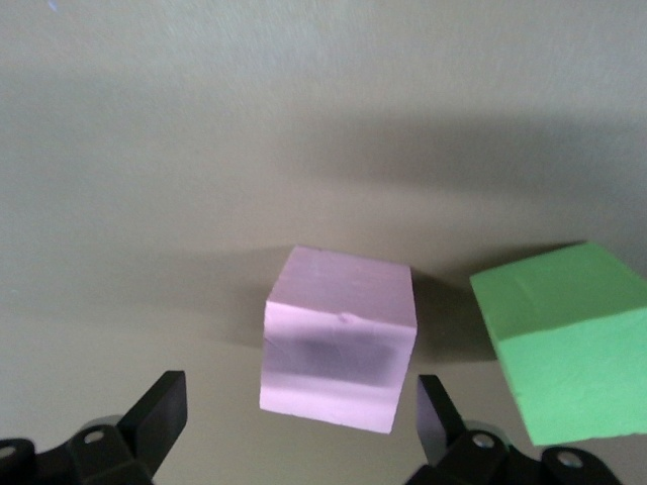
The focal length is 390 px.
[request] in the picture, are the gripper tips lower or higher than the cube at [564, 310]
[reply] Lower
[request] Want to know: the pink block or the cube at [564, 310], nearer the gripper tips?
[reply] The pink block
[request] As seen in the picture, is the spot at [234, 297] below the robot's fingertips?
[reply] No
